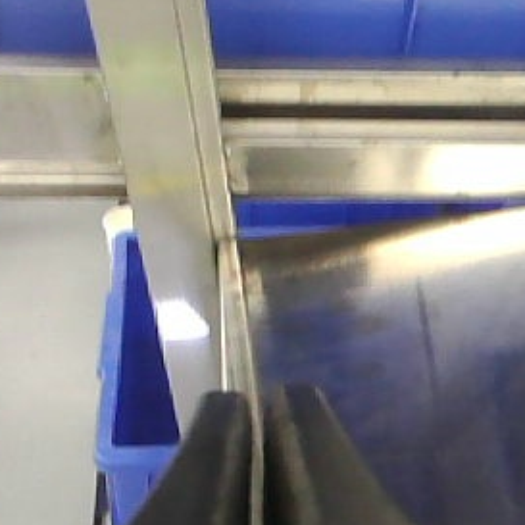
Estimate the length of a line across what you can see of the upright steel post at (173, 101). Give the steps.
Actual size ~ 6.3 cm
Edges: (112, 114), (216, 93)
Apparent size = sqrt((216 - 112)**2 + (114 - 93)**2) = 106 px
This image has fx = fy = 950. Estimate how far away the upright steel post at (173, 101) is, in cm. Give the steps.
Depth = focal length * actual size / apparent size = 950 * 6.3 / 106 = 56.5 cm
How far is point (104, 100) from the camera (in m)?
0.606
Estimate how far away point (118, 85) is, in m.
0.561
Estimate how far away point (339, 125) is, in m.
0.615
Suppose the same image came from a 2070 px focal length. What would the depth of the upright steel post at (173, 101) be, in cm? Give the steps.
Depth = focal length * actual size / apparent size = 2070 * 6.3 / 106 = 123.0 cm
